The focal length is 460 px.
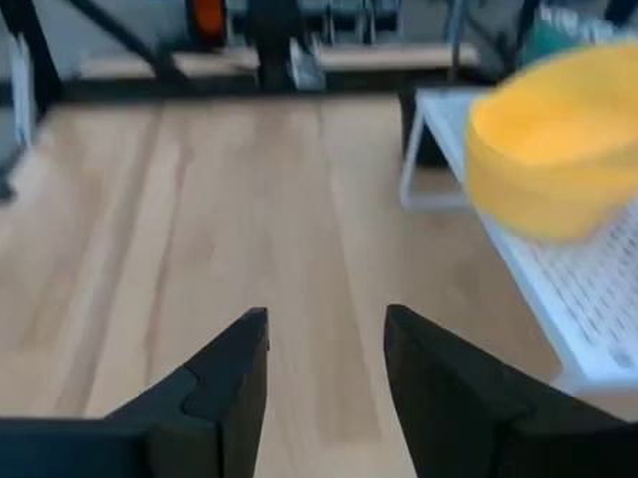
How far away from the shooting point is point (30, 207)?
53.3 centimetres

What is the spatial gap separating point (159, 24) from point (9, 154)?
8.803ft

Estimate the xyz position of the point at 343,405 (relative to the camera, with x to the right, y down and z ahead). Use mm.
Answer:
(19, 135, 375)

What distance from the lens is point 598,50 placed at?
0.325 m

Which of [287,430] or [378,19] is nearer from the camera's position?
[287,430]

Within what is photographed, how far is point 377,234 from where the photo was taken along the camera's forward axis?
1.725 ft

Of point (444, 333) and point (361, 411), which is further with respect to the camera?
point (361, 411)

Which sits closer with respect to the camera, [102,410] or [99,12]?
[102,410]

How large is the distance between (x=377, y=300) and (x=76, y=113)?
56.9 cm

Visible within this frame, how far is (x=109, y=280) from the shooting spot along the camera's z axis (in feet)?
1.498

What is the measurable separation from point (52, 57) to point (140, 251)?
41.2 centimetres

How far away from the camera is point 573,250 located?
322 millimetres

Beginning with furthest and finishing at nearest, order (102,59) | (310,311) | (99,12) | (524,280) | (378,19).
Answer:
(378,19) > (102,59) > (99,12) > (310,311) > (524,280)

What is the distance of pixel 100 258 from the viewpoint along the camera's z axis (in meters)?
0.478

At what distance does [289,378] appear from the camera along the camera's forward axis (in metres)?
0.389

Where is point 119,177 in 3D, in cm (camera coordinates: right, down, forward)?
(-26.2, -8.0, 58.3)

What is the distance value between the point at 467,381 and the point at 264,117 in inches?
26.82

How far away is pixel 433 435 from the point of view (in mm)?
81

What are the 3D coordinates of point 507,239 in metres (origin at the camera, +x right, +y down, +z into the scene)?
(0.128, 0.000, 0.328)

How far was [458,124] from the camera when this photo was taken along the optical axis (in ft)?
1.437

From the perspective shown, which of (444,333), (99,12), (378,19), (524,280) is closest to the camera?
(444,333)

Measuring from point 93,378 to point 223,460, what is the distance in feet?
1.230

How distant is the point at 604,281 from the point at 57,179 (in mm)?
595
